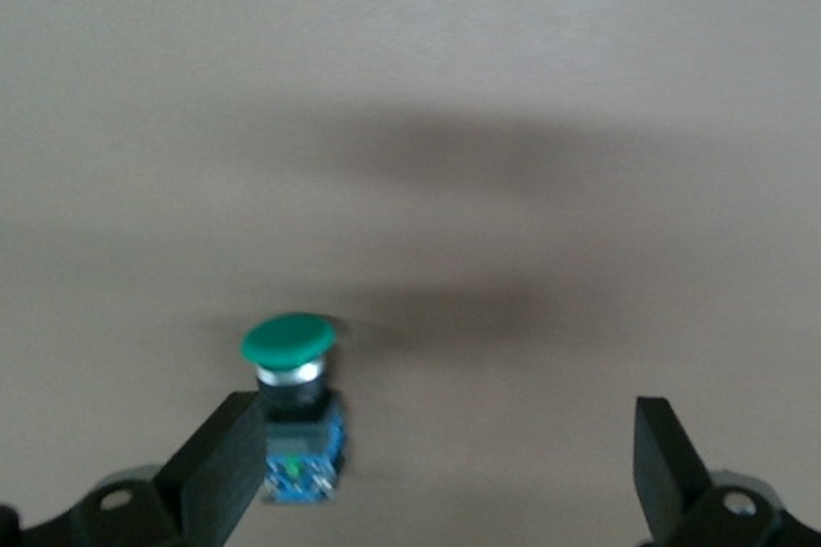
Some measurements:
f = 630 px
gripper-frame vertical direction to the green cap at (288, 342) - down
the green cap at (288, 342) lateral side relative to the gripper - left
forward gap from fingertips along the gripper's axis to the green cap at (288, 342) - 105mm
